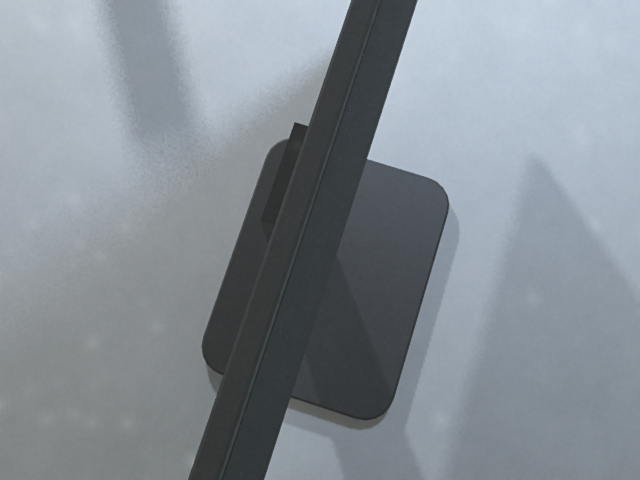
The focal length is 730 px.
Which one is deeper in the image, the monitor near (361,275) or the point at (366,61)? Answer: monitor near (361,275)
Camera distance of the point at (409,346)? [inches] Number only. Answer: 25
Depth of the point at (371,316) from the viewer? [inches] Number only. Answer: 25
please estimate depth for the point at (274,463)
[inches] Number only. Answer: 24
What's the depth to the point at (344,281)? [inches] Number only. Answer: 25
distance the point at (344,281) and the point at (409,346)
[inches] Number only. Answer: 3
